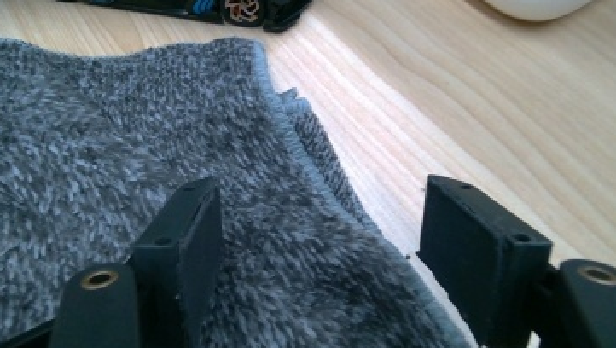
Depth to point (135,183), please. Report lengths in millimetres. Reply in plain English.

Along the camera's viewing axis, point (135,183) is 97 millimeters out.

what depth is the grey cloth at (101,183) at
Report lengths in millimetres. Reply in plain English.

Along the camera's viewing axis, the grey cloth at (101,183) is 101 millimeters out.

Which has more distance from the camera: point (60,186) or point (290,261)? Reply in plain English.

As for point (290,261) and point (60,186), the farther away is point (60,186).

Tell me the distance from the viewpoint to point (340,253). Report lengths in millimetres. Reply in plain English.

Looking through the camera, point (340,253) is about 93 millimeters away.

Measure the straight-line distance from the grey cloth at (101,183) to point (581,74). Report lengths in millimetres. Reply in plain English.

Between the grey cloth at (101,183) and point (581,74), the distance is 234 millimeters.

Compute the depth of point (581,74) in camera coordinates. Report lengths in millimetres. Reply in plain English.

From where the picture was taken, point (581,74) is about 203 millimeters away.

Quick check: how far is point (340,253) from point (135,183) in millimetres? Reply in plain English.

In the real scene, point (340,253) and point (135,183) are separated by 57 millimeters, point to point.

